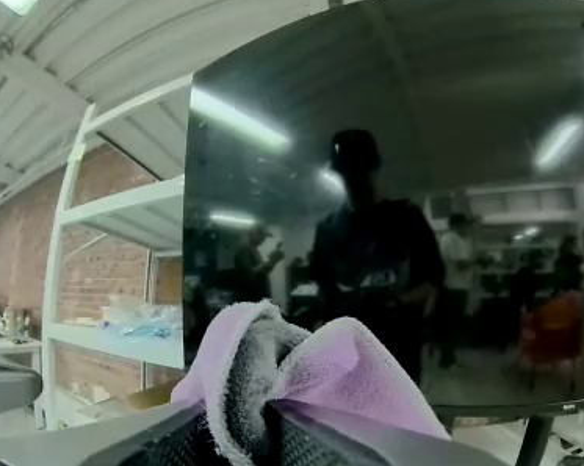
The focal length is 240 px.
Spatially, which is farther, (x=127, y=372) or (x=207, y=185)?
(x=127, y=372)

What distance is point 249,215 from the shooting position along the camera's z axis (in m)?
0.405

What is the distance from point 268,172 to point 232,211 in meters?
0.092

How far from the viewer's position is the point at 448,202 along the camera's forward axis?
0.315 meters

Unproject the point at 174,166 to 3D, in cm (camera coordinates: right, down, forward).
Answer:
(-62.9, -39.0, 121.1)

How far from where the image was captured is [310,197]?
37.7cm

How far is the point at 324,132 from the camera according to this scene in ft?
1.276

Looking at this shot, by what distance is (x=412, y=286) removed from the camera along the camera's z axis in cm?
30.7

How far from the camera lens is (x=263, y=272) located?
1.236ft

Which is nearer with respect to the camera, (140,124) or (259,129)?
(259,129)

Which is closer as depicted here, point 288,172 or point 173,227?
point 288,172

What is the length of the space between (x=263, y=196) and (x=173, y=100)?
2.365 feet

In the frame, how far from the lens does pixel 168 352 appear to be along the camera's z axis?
439mm

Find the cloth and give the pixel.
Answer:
(338, 374)

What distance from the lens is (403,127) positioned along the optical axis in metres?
0.350

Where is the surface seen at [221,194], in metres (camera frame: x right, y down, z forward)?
(-0.128, -0.074, 0.431)

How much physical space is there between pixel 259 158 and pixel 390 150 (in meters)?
0.212

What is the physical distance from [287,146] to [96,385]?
2.014 metres
